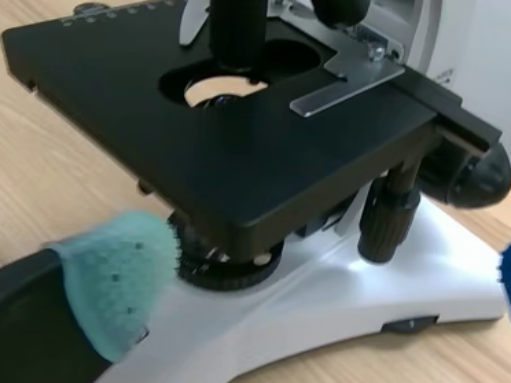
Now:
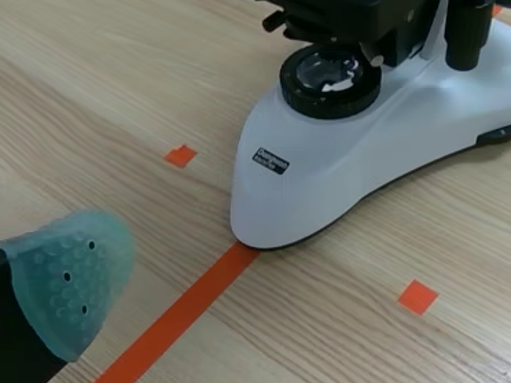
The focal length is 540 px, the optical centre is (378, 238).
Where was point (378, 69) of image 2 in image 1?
[280, 241]
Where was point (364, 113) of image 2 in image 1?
[254, 289]
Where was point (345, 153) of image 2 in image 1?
[218, 333]
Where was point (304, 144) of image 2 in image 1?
[171, 314]
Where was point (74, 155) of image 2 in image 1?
out of view
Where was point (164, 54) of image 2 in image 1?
[65, 149]
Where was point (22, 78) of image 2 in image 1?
out of view
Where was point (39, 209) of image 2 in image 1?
out of view
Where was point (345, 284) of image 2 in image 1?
out of view
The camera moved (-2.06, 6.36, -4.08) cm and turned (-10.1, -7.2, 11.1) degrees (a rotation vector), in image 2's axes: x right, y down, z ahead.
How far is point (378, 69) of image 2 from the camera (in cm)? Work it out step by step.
Match in image 1: (280, 241)
Lens distortion: small
Corrected for the turn = (280, 241) rotated by (10.1, 7.2, -11.1) degrees = (341, 158)
Parallax in y = 158 - 69 = 89 px
Pixels from centre = 158 - 238 = -80 px
Depth = (focal length × move down - pixels from centre × move ahead) / parallax = (540 × 6.36 - (-80) × (-4.08)) / 89 = (3434.4 - 326.4) / 89 = 3108 / 89 = 34.9 cm
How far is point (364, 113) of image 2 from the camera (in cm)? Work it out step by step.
Match in image 1: (254, 289)
Lens distortion: small
Corrected for the turn = (254, 289) rotated by (10.1, 7.2, -11.1) degrees = (327, 210)
Parallax in y = 210 - 113 = 97 px
Pixels from centre = 210 - 238 = -28 px
Depth = (focal length × move down - pixels from centre × move ahead) / parallax = (540 × 6.36 - (-28) × (-4.08)) / 97 = (3434.4 - 114.24) / 97 = 3320.16 / 97 = 34.2 cm
